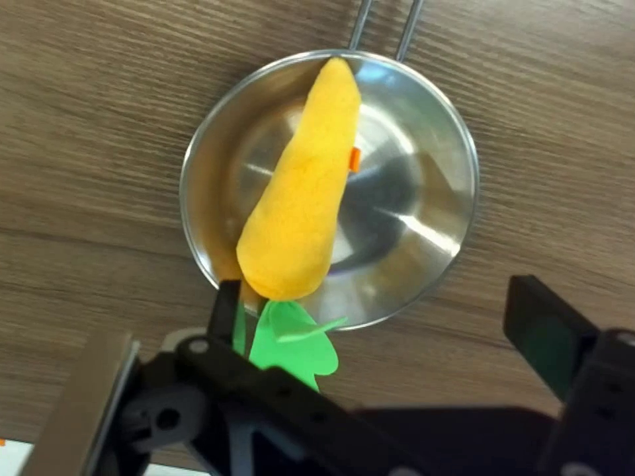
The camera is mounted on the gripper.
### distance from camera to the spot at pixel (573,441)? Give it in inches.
3.1 in

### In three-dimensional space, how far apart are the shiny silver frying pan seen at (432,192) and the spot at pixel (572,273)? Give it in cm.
10.7 cm

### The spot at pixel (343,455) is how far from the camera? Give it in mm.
75 mm

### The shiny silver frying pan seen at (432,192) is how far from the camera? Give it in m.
0.242 m

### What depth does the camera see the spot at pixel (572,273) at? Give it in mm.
284 mm

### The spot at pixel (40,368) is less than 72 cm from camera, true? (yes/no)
yes

